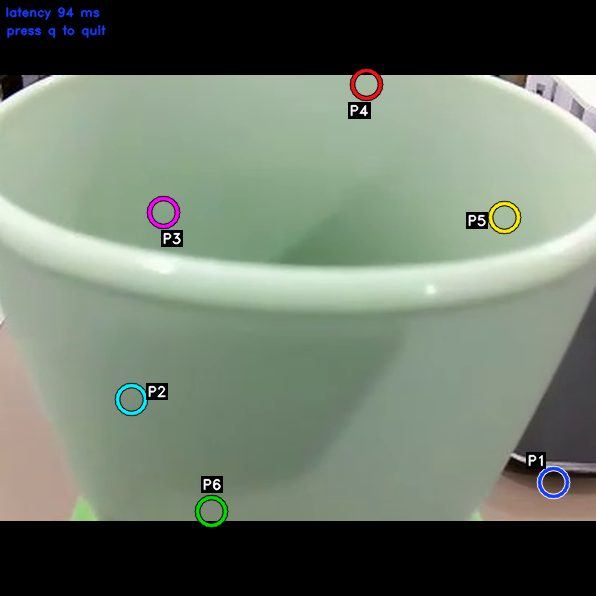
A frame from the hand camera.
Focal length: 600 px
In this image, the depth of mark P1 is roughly 307mm.
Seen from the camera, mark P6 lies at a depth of 64mm.
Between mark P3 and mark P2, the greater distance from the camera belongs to mark P3.
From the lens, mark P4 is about 107mm away.
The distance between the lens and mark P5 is 96mm.
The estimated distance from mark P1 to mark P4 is 280mm.
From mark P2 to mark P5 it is 69mm.
